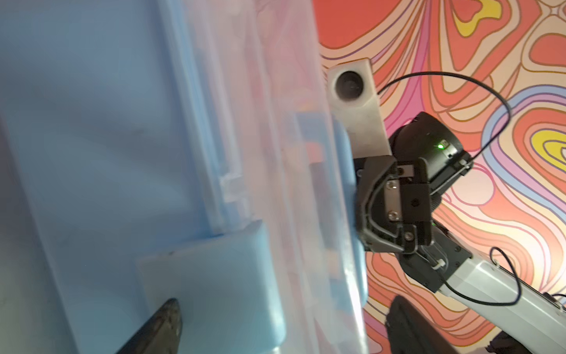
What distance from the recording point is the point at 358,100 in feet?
0.666

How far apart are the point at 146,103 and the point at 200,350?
86mm

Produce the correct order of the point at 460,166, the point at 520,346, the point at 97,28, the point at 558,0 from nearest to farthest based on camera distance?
1. the point at 97,28
2. the point at 460,166
3. the point at 520,346
4. the point at 558,0

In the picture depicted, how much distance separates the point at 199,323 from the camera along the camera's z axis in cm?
9.7

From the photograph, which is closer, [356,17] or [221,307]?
[221,307]

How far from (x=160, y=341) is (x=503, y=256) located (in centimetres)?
79.4

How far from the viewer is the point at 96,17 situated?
3.30 inches

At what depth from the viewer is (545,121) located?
22.36 inches

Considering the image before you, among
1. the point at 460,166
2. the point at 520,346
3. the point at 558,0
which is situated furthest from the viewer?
the point at 558,0

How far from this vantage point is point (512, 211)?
0.609 m

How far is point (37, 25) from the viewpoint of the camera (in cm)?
8.3

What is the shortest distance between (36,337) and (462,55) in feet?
2.490

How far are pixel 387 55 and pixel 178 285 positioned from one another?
0.646 metres

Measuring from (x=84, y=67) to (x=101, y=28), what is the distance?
1.3 cm

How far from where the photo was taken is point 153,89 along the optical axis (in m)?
0.089

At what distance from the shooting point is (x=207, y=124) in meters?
0.093

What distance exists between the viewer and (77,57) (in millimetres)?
86

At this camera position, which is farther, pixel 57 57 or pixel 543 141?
pixel 543 141

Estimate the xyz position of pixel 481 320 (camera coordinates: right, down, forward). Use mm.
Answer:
(498, 334, 667)

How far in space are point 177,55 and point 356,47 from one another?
609 mm

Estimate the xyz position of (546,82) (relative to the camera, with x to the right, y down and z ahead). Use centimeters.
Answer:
(57.0, -19.3, 55.6)

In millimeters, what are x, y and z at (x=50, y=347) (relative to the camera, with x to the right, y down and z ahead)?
(-119, 81, 138)

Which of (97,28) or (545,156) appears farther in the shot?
(545,156)
